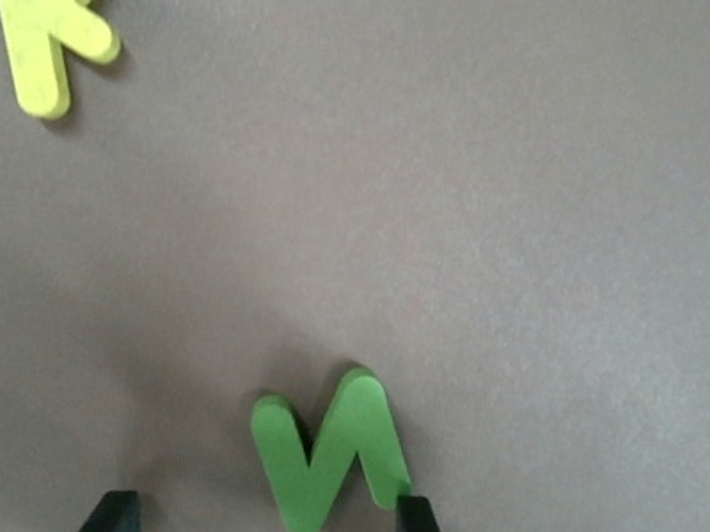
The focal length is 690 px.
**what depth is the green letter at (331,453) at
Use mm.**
It's 147 mm away.

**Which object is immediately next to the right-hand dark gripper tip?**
The green letter-shaped piece

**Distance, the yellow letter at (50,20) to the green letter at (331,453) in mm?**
roughly 104 mm

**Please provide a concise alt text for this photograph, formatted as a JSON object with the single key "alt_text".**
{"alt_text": "A green letter-shaped piece and a partly visible yellow one on a plain greyish surface, with dark gripper tips at the bottom edge."}

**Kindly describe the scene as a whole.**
The photograph shows a plain greyish-brown surface with a green, zigzag, letter-shaped piece near the bottom and a yellow letter-shaped piece cut off at the upper left corner. Two dark gripper tips are visible at the bottom edge, and soft shadows fall across the left side of the surface.

